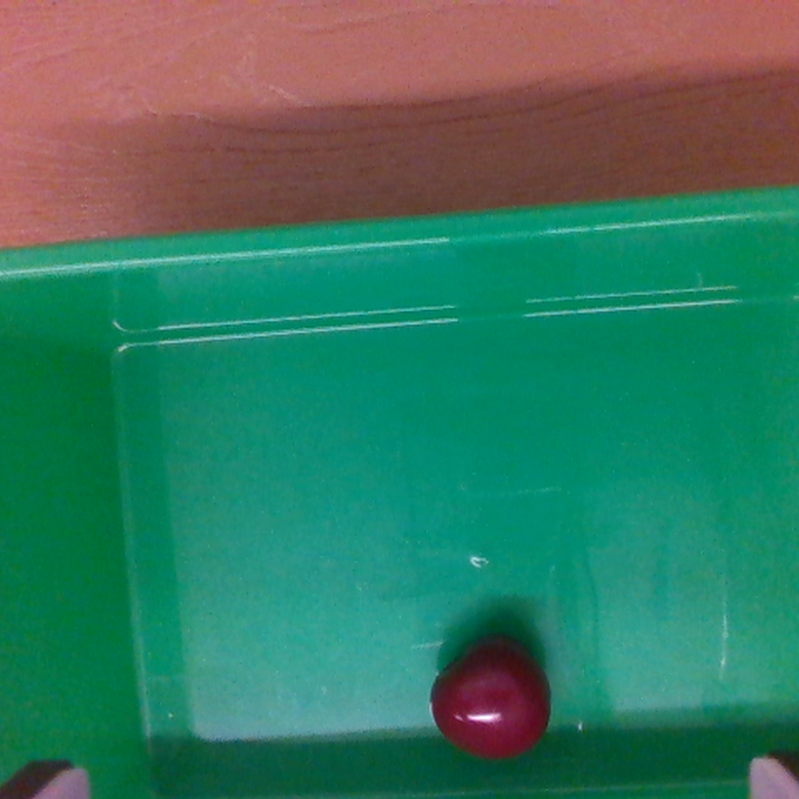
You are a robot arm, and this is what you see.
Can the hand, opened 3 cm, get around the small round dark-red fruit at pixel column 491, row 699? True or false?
False.
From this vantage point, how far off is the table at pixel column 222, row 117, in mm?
478 mm.
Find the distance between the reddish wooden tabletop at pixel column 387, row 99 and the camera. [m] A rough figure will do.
0.47 m.
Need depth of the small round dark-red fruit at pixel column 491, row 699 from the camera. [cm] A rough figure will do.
44 cm.
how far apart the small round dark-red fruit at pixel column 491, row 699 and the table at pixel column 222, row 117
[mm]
293 mm.
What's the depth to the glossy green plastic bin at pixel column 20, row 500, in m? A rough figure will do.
0.41 m.
